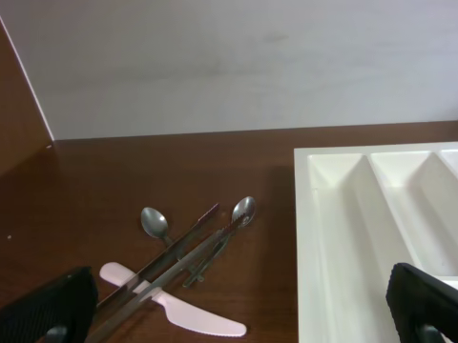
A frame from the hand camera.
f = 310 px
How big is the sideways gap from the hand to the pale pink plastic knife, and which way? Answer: Left: 2.0 in
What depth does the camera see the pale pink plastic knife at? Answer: 10.7 in
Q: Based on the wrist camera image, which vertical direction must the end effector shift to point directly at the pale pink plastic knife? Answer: Down
